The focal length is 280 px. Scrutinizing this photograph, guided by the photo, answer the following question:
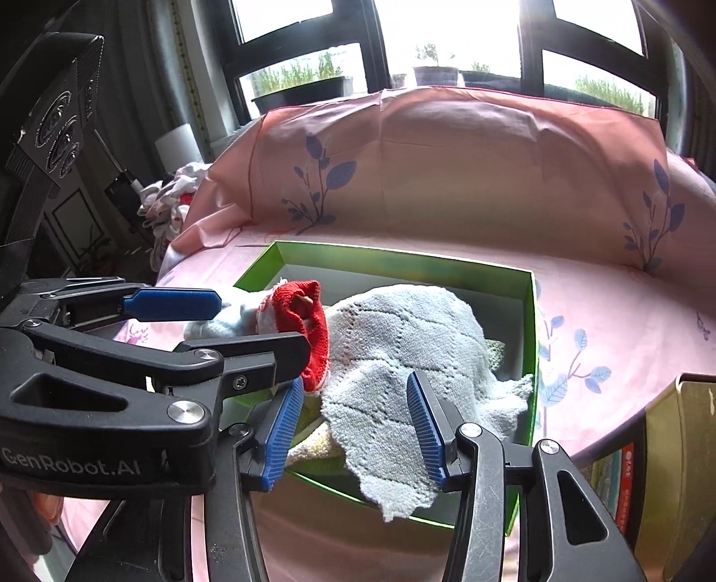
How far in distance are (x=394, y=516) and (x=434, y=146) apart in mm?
428

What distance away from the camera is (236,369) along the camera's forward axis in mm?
76

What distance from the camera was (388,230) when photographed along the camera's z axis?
16.49 inches

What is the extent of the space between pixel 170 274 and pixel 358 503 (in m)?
0.501

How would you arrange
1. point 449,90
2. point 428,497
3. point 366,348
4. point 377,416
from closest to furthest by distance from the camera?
point 428,497 → point 377,416 → point 366,348 → point 449,90

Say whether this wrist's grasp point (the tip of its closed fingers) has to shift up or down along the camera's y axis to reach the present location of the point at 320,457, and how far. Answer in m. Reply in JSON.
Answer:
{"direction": "down", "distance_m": 0.044}

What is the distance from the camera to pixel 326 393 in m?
0.160

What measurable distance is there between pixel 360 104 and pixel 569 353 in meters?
0.472

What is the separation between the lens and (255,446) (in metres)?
0.073

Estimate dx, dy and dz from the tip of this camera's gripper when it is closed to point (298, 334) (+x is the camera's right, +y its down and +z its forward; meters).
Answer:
(-0.023, -0.026, -0.025)

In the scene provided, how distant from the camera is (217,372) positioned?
0.227 ft

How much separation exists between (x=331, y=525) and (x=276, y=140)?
56.1 centimetres

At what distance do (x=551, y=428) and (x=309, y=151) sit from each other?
1.664 ft

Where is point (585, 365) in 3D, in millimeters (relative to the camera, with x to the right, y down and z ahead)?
(227, 59, 199)

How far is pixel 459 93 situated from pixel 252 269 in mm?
423

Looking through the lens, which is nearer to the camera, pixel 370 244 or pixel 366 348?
pixel 366 348

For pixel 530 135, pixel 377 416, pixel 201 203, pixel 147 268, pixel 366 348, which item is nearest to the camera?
pixel 377 416

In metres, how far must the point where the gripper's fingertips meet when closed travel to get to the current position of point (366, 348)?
0.040

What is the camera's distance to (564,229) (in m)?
0.313

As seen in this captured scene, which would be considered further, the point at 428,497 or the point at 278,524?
the point at 278,524

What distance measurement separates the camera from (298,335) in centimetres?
10.3

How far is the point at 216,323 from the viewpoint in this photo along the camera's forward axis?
178mm

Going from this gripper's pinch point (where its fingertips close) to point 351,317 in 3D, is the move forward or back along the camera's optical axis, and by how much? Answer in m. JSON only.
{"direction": "forward", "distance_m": 0.052}

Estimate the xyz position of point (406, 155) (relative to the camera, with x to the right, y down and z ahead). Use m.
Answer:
(0.075, -0.228, 0.369)

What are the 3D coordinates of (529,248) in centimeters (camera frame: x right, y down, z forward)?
(24.6, -8.3, 33.1)

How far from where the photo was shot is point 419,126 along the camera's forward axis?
34.5 centimetres

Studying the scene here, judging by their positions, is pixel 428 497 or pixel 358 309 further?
pixel 358 309
